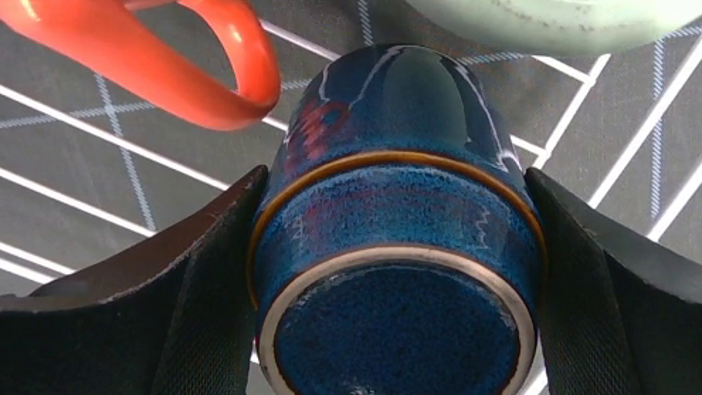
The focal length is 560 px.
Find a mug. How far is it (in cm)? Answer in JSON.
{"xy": [397, 253], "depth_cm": 8.8}
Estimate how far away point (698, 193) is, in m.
0.221
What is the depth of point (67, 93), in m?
0.212
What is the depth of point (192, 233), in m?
0.100
